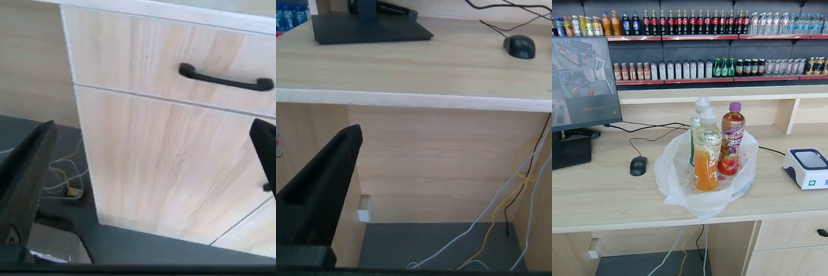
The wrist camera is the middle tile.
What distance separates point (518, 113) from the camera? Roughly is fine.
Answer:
From the viewpoint of this photo, point (518, 113) is 856 mm away.
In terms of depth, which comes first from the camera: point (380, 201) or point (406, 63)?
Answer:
Looking at point (380, 201) and point (406, 63), what sits nearer the lens is point (406, 63).
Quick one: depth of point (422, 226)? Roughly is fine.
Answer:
From the lens, point (422, 226) is about 1211 mm away.
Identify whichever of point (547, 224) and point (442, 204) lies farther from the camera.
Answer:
In this photo, of point (547, 224) and point (442, 204), the more distant one is point (442, 204).
